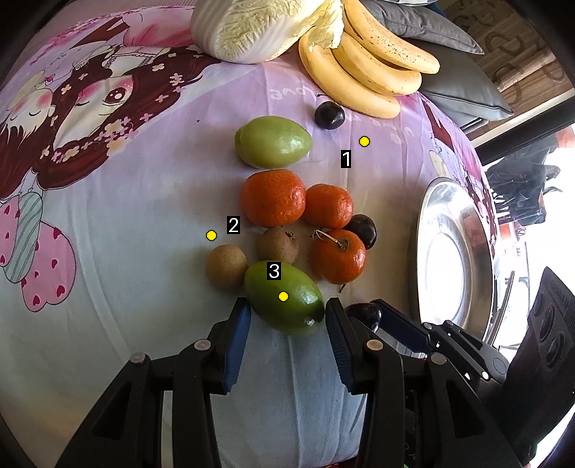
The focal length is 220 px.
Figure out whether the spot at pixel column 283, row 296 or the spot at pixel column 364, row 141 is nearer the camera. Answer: spot at pixel column 283, row 296
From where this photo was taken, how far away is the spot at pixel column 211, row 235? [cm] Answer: 13.2
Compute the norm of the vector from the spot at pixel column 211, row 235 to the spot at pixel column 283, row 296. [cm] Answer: 6.1
